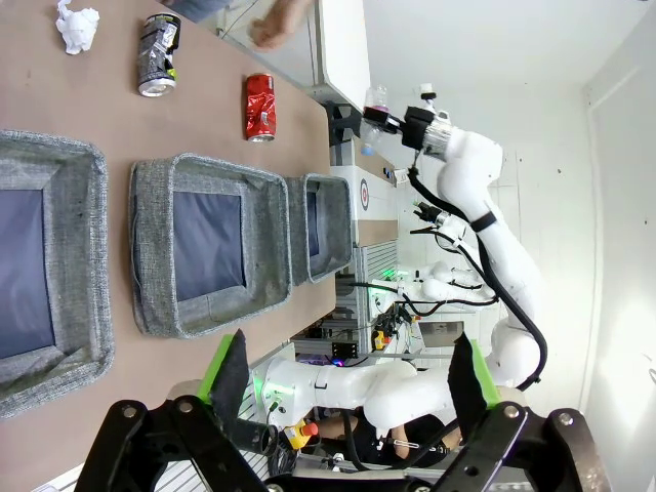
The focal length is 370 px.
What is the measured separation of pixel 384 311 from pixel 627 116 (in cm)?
244.2

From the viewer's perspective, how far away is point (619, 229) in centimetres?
246.6

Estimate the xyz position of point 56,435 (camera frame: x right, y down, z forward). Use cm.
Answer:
(-29.6, 19.7, 28.4)

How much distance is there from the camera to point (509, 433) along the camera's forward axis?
8.2cm

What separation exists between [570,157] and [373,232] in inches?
89.54

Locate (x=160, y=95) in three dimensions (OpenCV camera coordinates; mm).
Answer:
(-242, -220, 454)

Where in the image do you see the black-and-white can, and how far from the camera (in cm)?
(159, 53), 39.6 cm

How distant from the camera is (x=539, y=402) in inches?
127.58

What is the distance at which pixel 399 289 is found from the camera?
220.1 centimetres

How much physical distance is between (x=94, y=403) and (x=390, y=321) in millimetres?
1990

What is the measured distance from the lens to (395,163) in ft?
12.134

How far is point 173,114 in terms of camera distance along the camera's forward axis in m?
0.483

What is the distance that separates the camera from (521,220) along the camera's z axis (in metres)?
3.228

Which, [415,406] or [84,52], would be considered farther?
[415,406]

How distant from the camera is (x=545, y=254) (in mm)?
3150

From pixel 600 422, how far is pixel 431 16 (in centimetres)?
372.0

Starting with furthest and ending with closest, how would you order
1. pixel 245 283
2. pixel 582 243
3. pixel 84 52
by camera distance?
pixel 582 243 → pixel 245 283 → pixel 84 52

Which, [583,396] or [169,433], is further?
[583,396]
